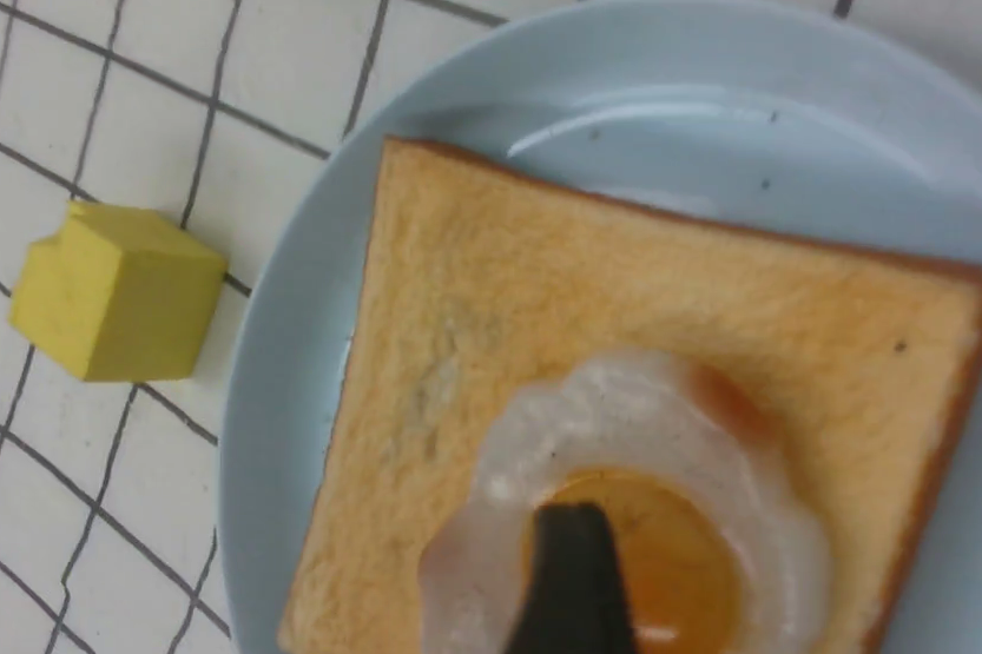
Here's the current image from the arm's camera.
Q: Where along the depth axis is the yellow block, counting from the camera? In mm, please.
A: 257 millimetres
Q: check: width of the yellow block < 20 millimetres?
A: no
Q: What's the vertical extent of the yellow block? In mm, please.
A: 33 millimetres
